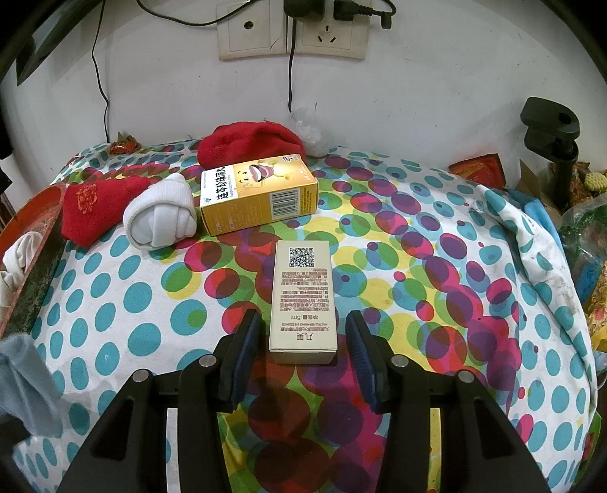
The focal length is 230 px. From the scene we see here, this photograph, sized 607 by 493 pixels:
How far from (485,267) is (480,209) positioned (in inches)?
3.40

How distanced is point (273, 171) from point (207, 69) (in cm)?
19.7

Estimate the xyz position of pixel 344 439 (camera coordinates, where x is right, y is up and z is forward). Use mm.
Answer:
(20, -87, 85)

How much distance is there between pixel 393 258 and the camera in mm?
154

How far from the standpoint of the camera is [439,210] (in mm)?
191

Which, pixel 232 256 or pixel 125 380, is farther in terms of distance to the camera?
pixel 232 256

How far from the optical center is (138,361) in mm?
103

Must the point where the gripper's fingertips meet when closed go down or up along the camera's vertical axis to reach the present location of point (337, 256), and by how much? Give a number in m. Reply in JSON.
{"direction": "up", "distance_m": 0.037}

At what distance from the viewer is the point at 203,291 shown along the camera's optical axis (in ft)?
0.448

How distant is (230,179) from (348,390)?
15.7cm

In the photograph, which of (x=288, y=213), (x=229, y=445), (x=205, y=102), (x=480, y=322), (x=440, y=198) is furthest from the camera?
(x=205, y=102)

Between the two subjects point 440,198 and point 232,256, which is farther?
point 440,198

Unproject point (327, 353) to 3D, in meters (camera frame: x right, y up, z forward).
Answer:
(0.010, -0.040, 0.091)

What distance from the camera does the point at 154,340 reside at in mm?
113

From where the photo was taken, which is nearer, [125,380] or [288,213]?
[125,380]

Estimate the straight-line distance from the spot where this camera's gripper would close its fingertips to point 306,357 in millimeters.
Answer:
34

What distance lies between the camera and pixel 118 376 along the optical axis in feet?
0.309

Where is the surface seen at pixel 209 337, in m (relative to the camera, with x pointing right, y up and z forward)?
(-0.052, -0.045, 0.118)

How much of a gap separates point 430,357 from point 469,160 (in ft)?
0.822

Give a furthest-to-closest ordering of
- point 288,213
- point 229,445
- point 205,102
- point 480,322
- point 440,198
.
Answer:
point 205,102 → point 440,198 → point 288,213 → point 480,322 → point 229,445

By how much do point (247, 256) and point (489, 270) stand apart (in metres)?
0.190

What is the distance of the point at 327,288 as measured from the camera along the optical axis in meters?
0.106

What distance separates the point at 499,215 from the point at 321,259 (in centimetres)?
17.8

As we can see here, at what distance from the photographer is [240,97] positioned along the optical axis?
23.2cm

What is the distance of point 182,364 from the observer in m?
0.106

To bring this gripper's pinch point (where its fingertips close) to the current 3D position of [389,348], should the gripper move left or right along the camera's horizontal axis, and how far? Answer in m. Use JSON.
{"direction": "right", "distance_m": 0.034}

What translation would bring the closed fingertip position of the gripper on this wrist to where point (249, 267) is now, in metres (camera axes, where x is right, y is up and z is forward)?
(-0.036, 0.030, 0.019)
